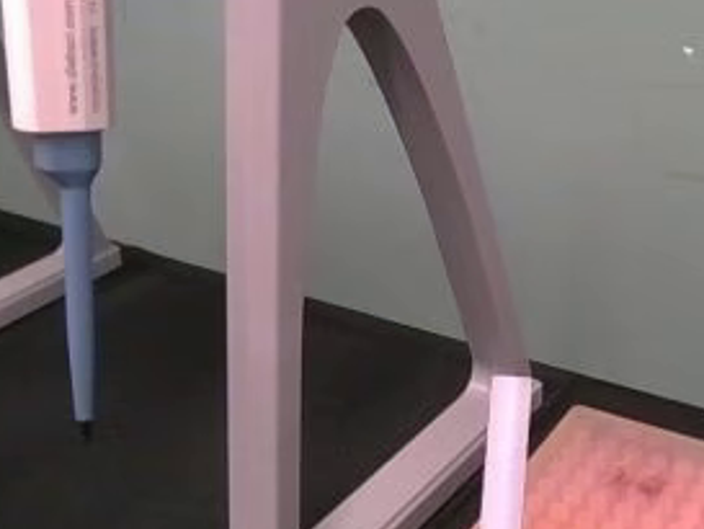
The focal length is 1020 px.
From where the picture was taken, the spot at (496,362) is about 41 cm away.
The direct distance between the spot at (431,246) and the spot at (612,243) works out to 15 cm.
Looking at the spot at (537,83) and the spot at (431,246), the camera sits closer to the spot at (537,83).
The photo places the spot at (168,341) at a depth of 52 cm.
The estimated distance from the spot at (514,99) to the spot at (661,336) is 21 cm.
